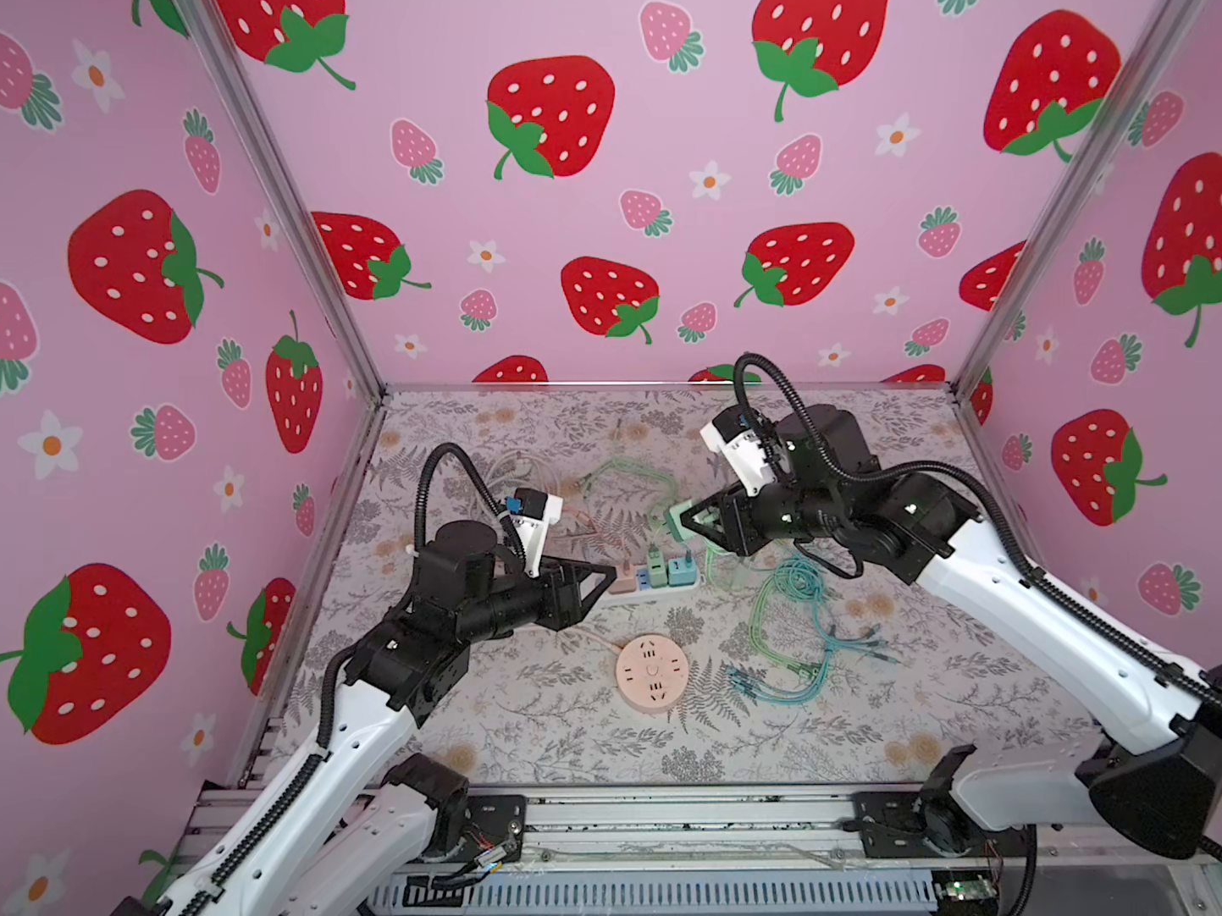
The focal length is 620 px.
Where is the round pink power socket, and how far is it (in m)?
(651, 671), 0.856 m
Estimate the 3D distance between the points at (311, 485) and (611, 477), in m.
0.506
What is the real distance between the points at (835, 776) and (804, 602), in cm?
23.9
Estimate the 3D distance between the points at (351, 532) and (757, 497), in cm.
72.9
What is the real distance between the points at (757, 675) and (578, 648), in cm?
26.0
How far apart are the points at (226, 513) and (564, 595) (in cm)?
51.6
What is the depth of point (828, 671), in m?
0.872
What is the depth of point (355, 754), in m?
0.477
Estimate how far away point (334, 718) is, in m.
0.492
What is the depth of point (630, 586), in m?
0.917
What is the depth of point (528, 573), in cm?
65.7
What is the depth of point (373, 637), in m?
0.542
